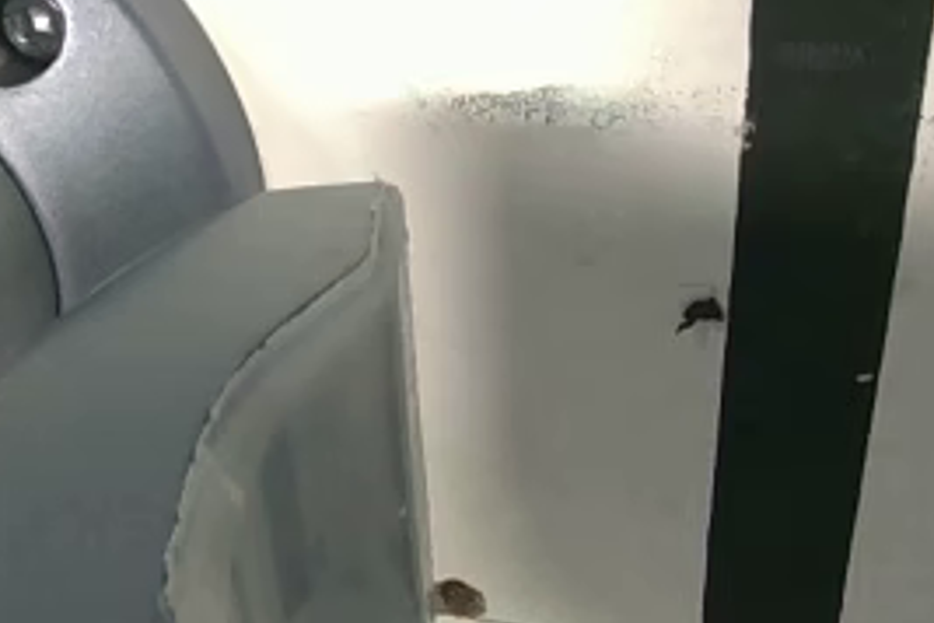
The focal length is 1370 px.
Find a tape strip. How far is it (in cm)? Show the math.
Location: (837, 113)
Edge pixels: (746, 109), (915, 135)
Size in pixels = √((915 - 746)² + (135 - 109)²) = 171 px
Physical size ≈ 2.0 cm
Depth = focal length · physical size / size in pixels = 1370 · 2.0 / 171 = 16.0 cm
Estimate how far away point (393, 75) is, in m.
0.176
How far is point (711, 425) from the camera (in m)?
0.191
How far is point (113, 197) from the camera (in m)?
0.178
